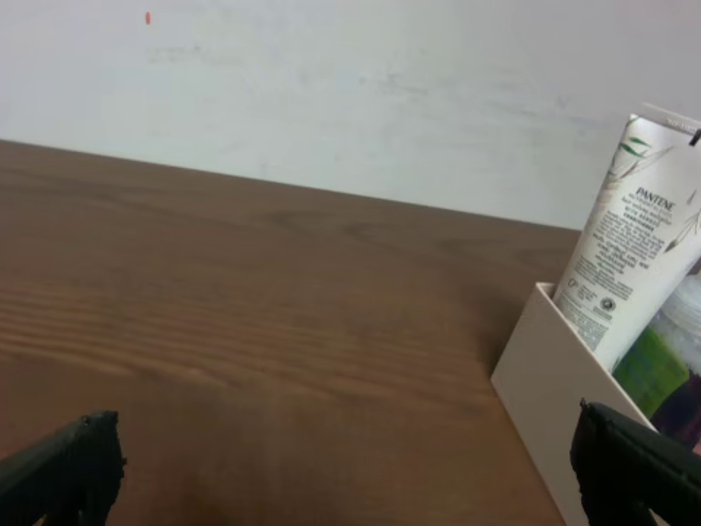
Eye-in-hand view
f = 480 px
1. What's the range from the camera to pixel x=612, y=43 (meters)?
Around 0.534 meters.
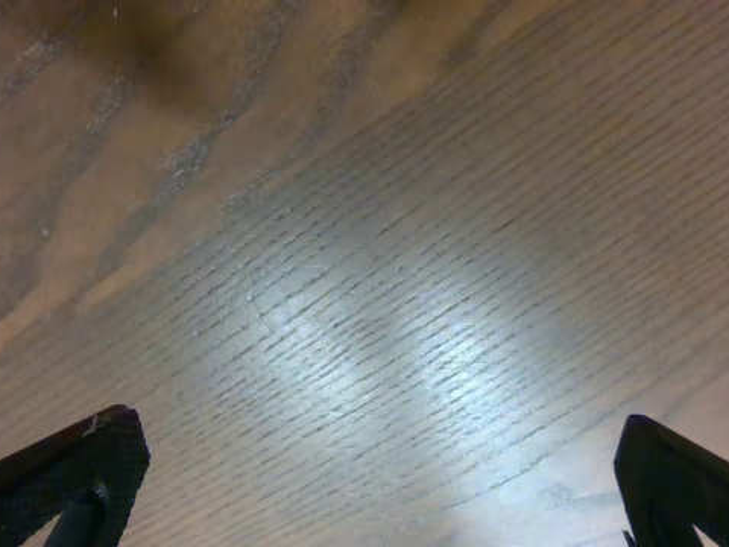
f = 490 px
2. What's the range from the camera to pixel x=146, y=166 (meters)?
Around 0.149 meters.
